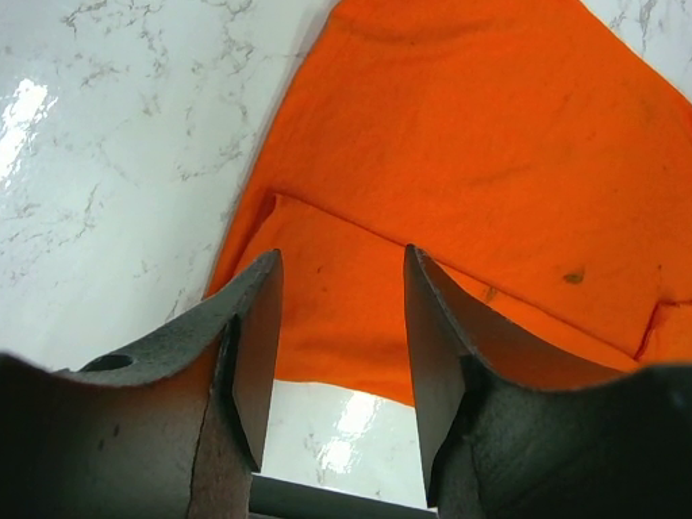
The lateral offset of the orange cloth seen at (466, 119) from the gripper fingertips is 8.4 cm to the right.
Along the gripper's pointing direction, the orange cloth lies ahead of the fingertips by 19.1 cm.
